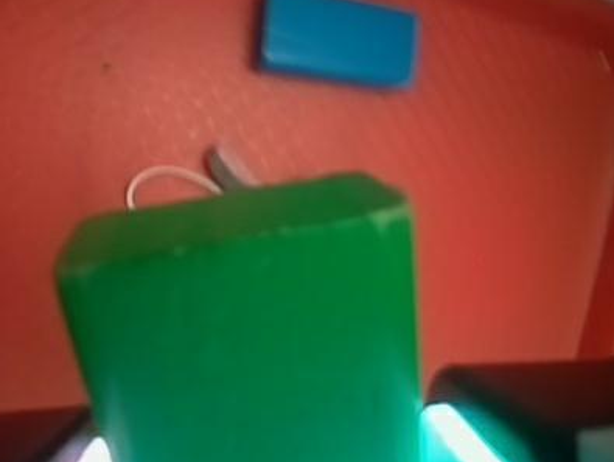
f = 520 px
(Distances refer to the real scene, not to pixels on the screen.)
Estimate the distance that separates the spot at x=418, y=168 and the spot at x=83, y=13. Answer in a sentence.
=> The actual distance between the spot at x=418, y=168 and the spot at x=83, y=13 is close to 145 mm.
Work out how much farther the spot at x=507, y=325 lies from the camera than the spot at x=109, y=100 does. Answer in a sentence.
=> The depth gap between the spot at x=109, y=100 and the farther spot at x=507, y=325 is 79 mm.
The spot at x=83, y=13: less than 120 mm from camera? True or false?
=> False.
